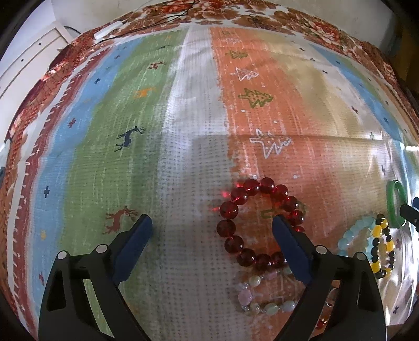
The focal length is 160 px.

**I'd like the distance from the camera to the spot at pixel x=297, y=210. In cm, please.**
It's roughly 11.7 cm from the lens.

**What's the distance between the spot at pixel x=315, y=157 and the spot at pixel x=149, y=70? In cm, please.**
26.9 cm

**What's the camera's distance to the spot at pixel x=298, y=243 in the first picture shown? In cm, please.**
The depth is 7.2 cm.

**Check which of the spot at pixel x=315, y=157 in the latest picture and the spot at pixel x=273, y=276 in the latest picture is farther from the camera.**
The spot at pixel x=315, y=157 in the latest picture lies farther out.

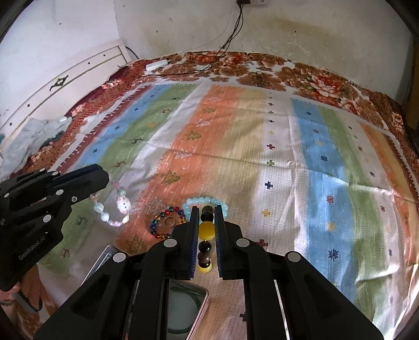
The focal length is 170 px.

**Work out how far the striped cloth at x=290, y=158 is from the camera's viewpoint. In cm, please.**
Its depth is about 33.7 cm.

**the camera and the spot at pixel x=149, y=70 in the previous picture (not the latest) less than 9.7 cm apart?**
no

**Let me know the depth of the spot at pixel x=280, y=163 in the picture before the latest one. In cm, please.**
It's 13.8 cm away.

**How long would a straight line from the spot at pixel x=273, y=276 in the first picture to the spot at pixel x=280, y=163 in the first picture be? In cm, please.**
Just about 9.7 cm.

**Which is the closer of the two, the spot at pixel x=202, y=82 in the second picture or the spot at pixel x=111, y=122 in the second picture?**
I'd say the spot at pixel x=111, y=122 in the second picture.

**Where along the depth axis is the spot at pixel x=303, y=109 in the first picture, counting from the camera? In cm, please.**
17.1 cm from the camera.

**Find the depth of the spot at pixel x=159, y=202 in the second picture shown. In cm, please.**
28.9 cm, roughly.

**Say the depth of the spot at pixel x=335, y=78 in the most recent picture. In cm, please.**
It's 60.9 cm away.

